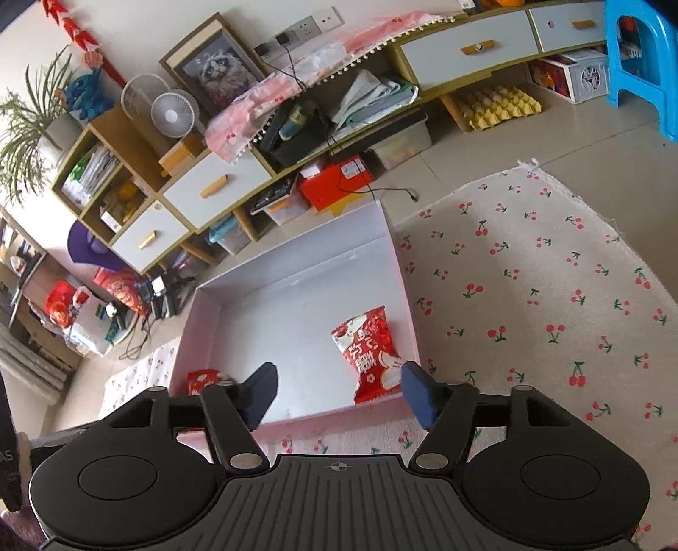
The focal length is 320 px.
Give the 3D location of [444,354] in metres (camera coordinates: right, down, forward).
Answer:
(0.076, 0.045, 0.218)

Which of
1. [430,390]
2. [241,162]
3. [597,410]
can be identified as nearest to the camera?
[430,390]

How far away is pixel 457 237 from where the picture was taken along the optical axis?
0.274 metres

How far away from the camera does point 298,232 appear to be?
3.509 feet

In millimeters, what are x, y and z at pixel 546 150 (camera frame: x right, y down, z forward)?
(593, -408, 702)

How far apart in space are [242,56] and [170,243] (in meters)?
0.763

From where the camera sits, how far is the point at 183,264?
4.047 ft

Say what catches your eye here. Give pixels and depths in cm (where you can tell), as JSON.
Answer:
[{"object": "box", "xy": [394, 254]}, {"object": "cloth", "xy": [551, 276], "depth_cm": 19.9}]

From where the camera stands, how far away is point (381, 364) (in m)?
0.211

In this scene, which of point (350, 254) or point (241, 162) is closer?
point (350, 254)

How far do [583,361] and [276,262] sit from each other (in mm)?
308

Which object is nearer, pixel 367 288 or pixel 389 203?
pixel 367 288

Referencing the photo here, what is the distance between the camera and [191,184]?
94.4cm

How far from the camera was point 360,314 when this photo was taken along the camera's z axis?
281 mm

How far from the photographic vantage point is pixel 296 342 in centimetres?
29.9

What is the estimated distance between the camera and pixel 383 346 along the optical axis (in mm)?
219

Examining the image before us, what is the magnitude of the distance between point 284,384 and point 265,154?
2.788 feet

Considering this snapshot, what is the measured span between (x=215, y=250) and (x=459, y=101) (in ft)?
3.722
